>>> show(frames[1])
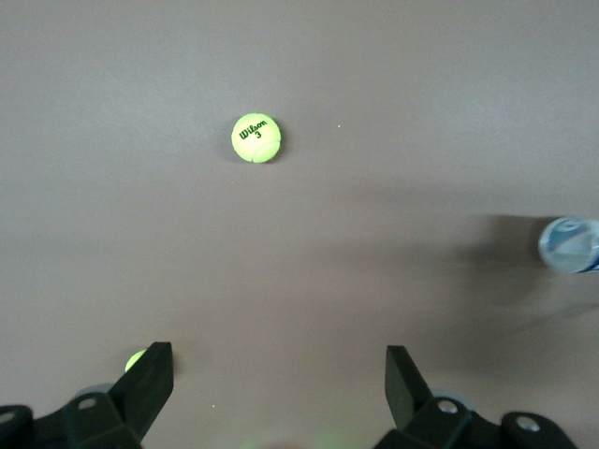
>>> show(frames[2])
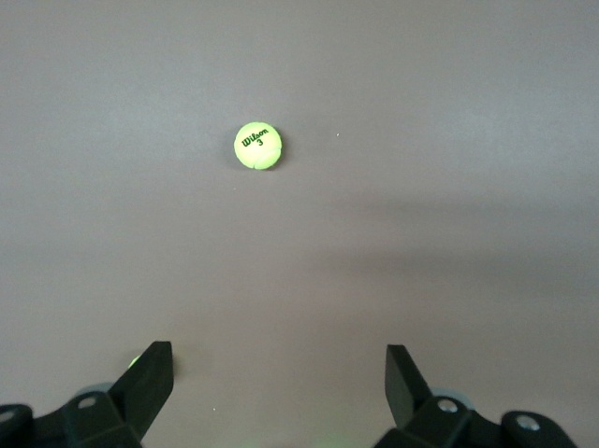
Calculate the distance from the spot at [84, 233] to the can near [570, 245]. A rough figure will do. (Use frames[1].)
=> Best guess: 756 millimetres.
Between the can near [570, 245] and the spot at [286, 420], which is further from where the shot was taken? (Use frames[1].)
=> The spot at [286, 420] is the more distant one.
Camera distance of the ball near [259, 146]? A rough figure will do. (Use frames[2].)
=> Its depth is about 510 millimetres.
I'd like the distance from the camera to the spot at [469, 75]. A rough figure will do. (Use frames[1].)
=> The spot at [469, 75] sits about 532 millimetres away.
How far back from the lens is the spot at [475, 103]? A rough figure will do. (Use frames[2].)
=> 561 millimetres, roughly.
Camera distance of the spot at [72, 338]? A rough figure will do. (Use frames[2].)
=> Depth: 635 millimetres.
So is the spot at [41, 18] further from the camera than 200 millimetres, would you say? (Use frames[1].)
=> yes
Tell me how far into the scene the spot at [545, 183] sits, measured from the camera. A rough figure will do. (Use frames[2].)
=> 583 millimetres from the camera.
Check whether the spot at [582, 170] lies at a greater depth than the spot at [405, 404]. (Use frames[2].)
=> yes
